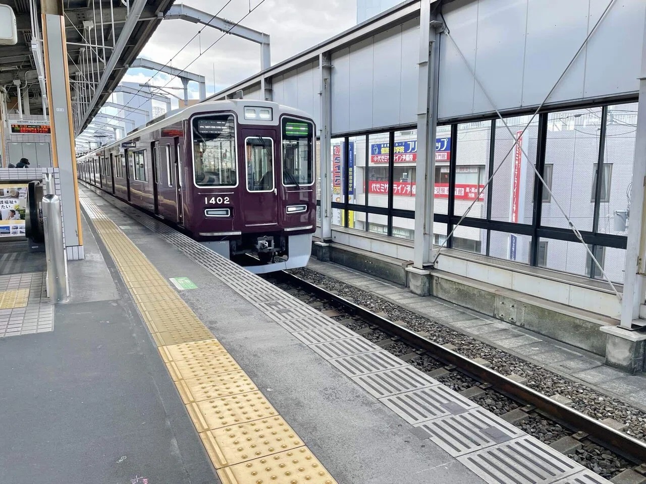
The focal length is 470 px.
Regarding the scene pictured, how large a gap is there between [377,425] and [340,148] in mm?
9477

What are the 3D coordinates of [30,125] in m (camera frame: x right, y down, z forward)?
(-9.47, -3.76, 15.27)

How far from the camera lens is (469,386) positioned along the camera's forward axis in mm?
4492

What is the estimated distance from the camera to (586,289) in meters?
5.53

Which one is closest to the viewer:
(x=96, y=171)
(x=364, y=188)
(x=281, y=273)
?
(x=281, y=273)

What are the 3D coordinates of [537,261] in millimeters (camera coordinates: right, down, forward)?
(3047, 276, 6707)

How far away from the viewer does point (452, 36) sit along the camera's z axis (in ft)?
23.8

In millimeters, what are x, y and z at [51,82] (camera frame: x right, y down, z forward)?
(-3385, -1989, 5887)

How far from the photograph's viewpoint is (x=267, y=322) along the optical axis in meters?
4.00

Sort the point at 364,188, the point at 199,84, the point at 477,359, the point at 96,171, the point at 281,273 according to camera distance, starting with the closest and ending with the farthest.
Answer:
the point at 477,359, the point at 281,273, the point at 364,188, the point at 199,84, the point at 96,171

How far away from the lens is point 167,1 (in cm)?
909

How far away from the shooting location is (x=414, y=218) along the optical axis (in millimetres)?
9062

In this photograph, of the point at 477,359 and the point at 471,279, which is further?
the point at 471,279

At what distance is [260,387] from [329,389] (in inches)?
16.3

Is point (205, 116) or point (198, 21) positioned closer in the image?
point (205, 116)

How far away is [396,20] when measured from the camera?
816 cm

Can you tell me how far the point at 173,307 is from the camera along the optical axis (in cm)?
436

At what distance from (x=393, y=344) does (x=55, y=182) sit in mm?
4646

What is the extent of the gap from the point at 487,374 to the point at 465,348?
94cm

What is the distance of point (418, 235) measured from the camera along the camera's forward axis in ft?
25.9

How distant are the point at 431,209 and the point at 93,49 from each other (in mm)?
11386

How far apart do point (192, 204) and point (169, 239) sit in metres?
1.01

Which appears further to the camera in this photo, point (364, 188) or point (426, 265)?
point (364, 188)
